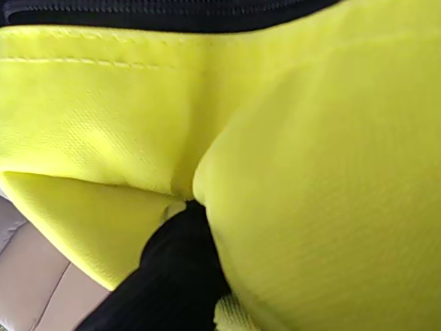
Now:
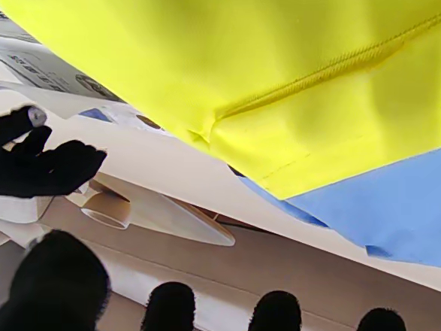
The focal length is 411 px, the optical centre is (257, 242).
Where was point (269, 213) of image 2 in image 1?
hidden
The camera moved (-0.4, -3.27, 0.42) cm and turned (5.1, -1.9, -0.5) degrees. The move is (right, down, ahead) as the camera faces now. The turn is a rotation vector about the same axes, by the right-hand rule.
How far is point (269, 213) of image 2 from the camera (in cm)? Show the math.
In image 1: hidden, so can't triangulate
Estimated depth ≈ 53.1 cm
